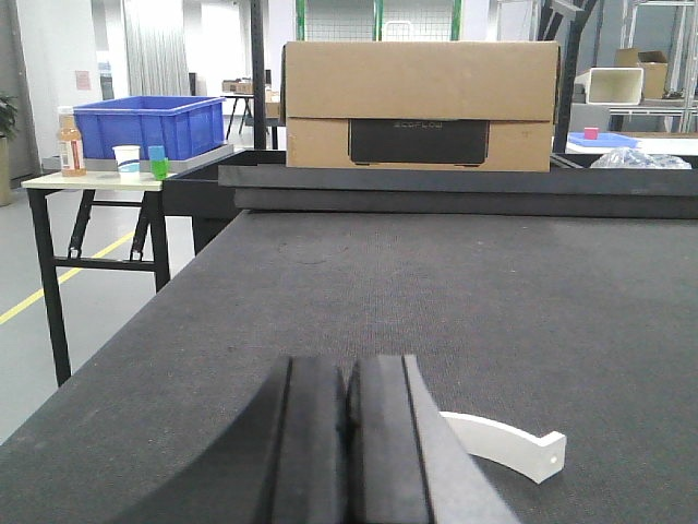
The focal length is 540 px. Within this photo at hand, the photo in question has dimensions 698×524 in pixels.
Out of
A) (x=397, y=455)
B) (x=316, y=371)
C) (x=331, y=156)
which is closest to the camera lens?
(x=397, y=455)

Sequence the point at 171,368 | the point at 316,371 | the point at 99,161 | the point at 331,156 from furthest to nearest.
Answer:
1. the point at 99,161
2. the point at 331,156
3. the point at 171,368
4. the point at 316,371

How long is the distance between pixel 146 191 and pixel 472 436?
124.5 cm

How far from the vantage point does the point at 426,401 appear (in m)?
0.10

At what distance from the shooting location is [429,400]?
96 millimetres

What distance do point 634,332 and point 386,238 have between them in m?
0.37

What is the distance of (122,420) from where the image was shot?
38.7 centimetres

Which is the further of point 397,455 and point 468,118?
point 468,118

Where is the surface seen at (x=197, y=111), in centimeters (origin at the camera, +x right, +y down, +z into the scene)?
(-43.2, -39.0, 167.6)

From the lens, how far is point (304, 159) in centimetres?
95.8

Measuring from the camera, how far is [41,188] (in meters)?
1.42

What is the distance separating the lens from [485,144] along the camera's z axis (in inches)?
36.84

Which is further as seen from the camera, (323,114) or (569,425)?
(323,114)

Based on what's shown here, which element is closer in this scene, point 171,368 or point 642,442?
point 642,442

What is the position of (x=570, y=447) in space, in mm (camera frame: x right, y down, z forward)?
(156, 140, 362)

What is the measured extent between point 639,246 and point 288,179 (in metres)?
0.56

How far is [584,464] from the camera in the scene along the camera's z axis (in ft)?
1.13

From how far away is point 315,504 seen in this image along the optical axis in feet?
0.23

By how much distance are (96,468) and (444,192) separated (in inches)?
28.65

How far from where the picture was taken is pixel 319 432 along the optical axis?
8.5 centimetres

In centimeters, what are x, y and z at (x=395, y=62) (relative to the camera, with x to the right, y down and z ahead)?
(9.9, -29.6, 91.4)

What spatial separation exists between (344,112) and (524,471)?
710 mm

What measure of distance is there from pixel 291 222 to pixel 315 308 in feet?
1.16
